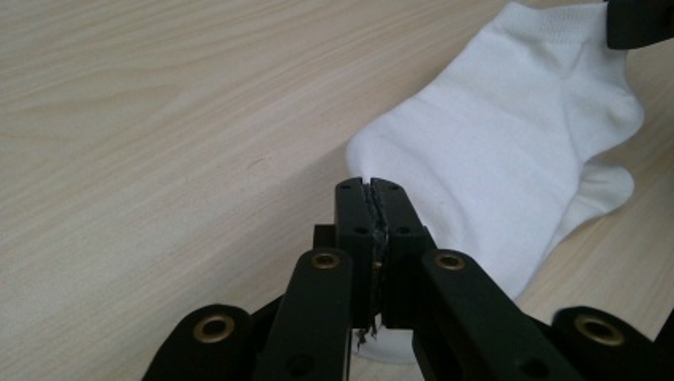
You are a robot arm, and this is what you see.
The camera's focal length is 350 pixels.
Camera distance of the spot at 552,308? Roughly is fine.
160 mm.

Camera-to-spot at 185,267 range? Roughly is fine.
139 mm.

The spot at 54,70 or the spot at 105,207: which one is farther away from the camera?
The spot at 54,70.

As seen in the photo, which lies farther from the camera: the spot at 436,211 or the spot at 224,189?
The spot at 224,189.

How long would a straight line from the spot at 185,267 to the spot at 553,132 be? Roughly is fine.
166 mm.

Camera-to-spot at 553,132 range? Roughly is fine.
148 mm.

